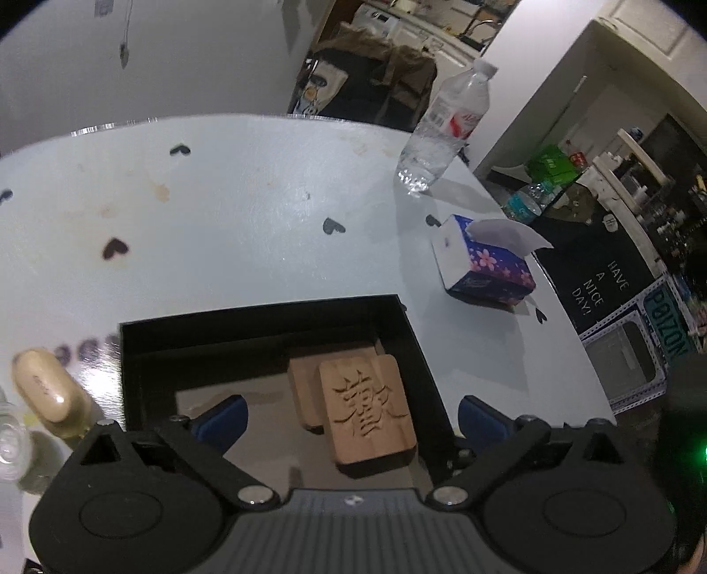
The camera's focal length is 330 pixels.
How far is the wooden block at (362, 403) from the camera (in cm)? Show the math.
Physical size ~ 7.4 cm
Endpoints: (352, 357), (375, 457)
Apparent size = sqrt((375 - 352)**2 + (457 - 357)**2) = 103 px
Distance = focal length * physical size / apparent size = 330 * 7.4 / 103 = 23.7 cm
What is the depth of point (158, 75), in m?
0.639
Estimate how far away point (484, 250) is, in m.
0.350
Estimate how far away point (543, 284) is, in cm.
48.8
